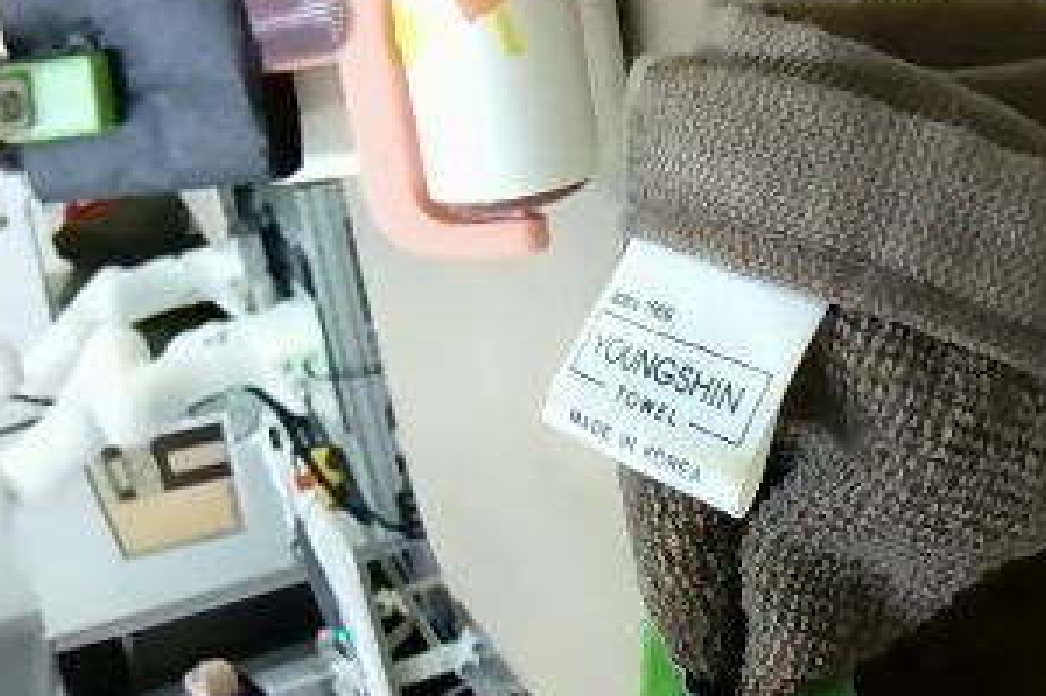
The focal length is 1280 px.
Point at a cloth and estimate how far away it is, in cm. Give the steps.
Position in the image: (862, 152)
Opposite edges: (679, 57), (1023, 555)
Size in pixels = √((1023 − 679)² + (555 − 57)²) = 605 px
Real size ≈ 5.9 cm
Depth = focal length × real size ÷ size in pixels = 1280 × 5.9 ÷ 605 = 12.5 cm
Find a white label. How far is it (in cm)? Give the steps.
Position in the image: (676, 372)
Opposite edges: (642, 469), (719, 266)
Size in pixels = √((719 − 642)² + (469 − 266)²) = 217 px
Real size ≈ 2.1 cm
Depth = focal length × real size ÷ size in pixels = 1280 × 2.1 ÷ 217 = 12.4 cm
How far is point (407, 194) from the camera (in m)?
0.331
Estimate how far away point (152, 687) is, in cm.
504.2
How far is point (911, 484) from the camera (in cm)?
11.7
